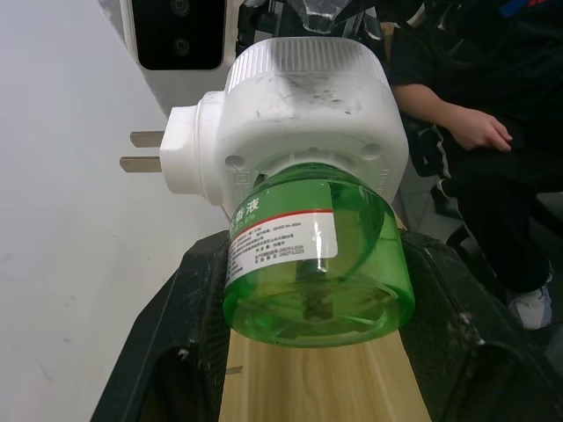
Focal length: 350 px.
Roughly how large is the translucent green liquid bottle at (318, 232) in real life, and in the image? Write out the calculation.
Real span ≈ 4.3 cm
Edge pixels: (318, 164), (318, 346)
Span in pixels = 346 − 164 = 182 px
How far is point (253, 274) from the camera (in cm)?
6.6
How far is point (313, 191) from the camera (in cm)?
7.1
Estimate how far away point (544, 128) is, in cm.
83.9
